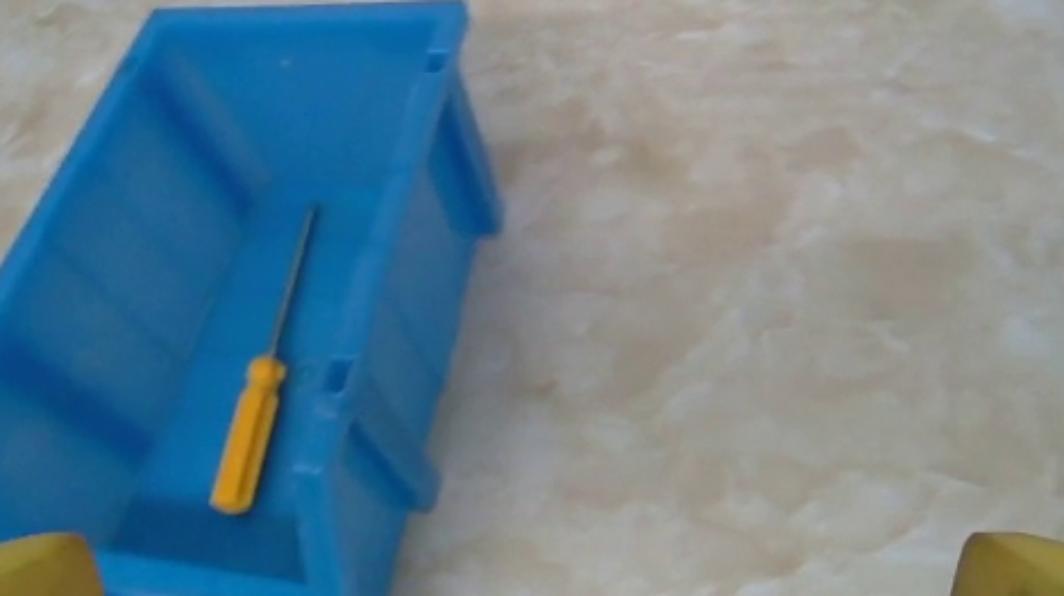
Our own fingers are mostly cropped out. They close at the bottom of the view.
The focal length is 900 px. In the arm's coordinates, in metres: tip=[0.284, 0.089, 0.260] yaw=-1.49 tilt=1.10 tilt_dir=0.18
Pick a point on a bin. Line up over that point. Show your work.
Bin: at (414, 307)
Spot straight below the gripper: below the image
Gap right in the image ≈ -0.078 m
Gap up in the image ≈ 0.162 m
Image right, in the arm's axes = (cos(yaw), sin(yaw)) = (cos(-1.49), sin(-1.49)) = (0.081, -0.997)
Image up, in the arm's axes = (-sin(yaw), cos(yaw)) = (0.997, 0.081)
Move = gap right · image right + gap up · image up = -0.078 · (0.081, -0.997) + 0.162 · (0.997, 0.081) = (0.155, 0.091) m
Target = tip + move = (0.284, 0.089) + (0.155, 0.091) = (0.439, 0.180) m
Length of the move = √(0.155² + 0.091²) = 0.180 m
Already lined up (within 0.02 m)? 0.180 ≥ 0.02, so no
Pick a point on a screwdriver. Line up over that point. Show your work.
Screwdriver: at (252, 429)
Spot straight below the gripper: below the image
Gap right in the image ≈ -0.161 m
Gap up in the image ≈ 0.136 m
Image right, in the arm's axes = (cos(yaw), sin(yaw)) = (cos(-1.49), sin(-1.49)) = (0.081, -0.997)
Image up, in the arm's axes = (-sin(yaw), cos(yaw)) = (0.997, 0.081)
Move = gap right · image right + gap up · image up = -0.161 · (0.081, -0.997) + 0.136 · (0.997, 0.081) = (0.123, 0.172) m
Target = tip + move = (0.284, 0.089) + (0.123, 0.172) = (0.407, 0.261) m
Length of the move = √(0.123² + 0.172²) = 0.211 m
Already lined up (within 0.02 m)? 0.211 ≥ 0.02, so no
